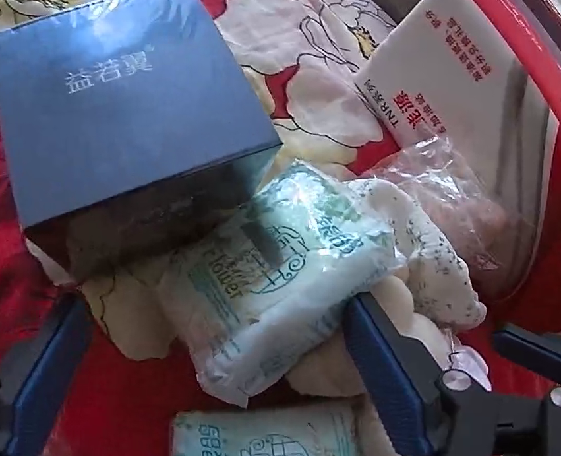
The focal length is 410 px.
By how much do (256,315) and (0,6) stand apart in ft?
0.644

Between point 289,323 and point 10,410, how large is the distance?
0.072 meters

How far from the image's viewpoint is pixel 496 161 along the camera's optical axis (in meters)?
0.164

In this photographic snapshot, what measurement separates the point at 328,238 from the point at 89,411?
106mm

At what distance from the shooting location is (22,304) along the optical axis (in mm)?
128

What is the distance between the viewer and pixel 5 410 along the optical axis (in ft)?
0.197

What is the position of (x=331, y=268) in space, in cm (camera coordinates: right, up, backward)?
(1.4, -1.1, -11.1)

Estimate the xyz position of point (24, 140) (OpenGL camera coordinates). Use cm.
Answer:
(-6.8, 2.3, -9.0)

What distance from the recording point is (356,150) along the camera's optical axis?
192mm

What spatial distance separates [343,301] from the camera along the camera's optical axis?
0.365 ft

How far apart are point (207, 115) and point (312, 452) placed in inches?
4.55

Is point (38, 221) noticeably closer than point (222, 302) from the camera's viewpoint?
Yes

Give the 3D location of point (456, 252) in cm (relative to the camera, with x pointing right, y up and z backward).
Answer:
(7.1, -1.1, -15.3)

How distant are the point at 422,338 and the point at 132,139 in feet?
0.374

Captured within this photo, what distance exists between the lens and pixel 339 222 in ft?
0.398

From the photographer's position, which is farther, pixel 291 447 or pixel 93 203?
pixel 291 447

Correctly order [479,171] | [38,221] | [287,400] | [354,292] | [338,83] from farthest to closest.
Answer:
[338,83] → [479,171] → [287,400] → [354,292] → [38,221]

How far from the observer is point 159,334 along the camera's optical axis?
0.484ft

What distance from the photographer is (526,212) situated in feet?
0.534

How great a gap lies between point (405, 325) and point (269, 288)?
0.052 m

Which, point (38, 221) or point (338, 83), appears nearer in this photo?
point (38, 221)

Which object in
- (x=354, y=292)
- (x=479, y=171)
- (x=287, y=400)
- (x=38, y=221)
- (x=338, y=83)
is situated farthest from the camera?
(x=338, y=83)

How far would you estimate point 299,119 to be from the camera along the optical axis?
0.188 meters
